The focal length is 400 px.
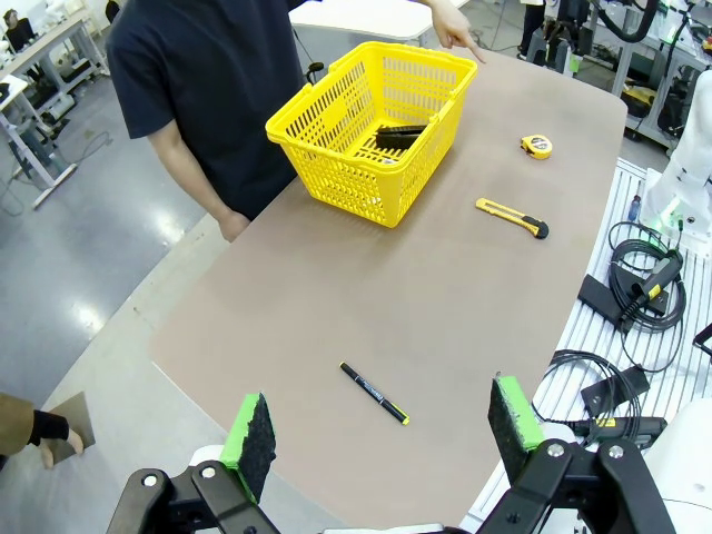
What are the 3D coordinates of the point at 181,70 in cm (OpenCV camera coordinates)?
(-32.1, -37.3, 63.6)

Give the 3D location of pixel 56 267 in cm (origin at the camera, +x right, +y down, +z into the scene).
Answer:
(-187.0, -2.5, 203.7)

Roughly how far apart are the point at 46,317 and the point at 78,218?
2.450 ft

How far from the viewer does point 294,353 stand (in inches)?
24.44

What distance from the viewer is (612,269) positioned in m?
0.761

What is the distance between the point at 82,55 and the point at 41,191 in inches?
94.07

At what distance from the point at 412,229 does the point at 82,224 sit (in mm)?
2415

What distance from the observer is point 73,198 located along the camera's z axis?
2.370 m

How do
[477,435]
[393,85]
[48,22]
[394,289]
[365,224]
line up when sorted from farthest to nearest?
[48,22] > [393,85] > [365,224] > [394,289] > [477,435]

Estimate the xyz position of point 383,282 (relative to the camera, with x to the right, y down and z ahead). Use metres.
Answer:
(0.048, 0.017, 0.668)

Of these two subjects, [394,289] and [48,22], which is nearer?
[394,289]

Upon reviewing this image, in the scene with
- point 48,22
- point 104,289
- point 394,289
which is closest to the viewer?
point 394,289

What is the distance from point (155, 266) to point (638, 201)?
2.075 m

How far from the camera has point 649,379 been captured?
634 mm

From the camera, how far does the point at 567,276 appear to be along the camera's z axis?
62.9cm

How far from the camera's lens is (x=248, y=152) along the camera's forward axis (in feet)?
2.760

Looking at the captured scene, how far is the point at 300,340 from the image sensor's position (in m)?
0.630

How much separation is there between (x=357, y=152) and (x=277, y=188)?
22.8cm

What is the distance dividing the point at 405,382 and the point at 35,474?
1.994 metres

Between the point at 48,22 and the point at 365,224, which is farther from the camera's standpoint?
the point at 48,22

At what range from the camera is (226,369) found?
2.030 feet

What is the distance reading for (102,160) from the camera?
8.400 feet

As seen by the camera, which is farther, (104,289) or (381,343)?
(104,289)
